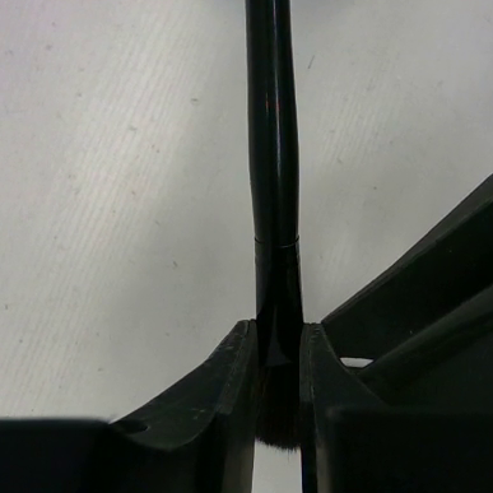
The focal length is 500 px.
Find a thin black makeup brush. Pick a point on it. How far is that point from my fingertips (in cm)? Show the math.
Where the fingertips would meet: pixel (279, 335), depth: about 14.9 cm
Thin black makeup brush: pixel (271, 85), depth: about 10.7 cm
Ahead = object depth - fingertip depth = 10.7 - 14.9 = -4.2 cm
Right of the fingertips: about 0.0 cm
Down from the fingertips: about -5.8 cm
Total distance = sqrt(ahead^2 + right^2 + down^2) = sqrt((-4.2)^2 + 0.0^2 + (-5.8)^2) = 7.2 cm
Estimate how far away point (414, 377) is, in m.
0.102
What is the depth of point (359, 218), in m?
0.343
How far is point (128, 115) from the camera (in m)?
0.293
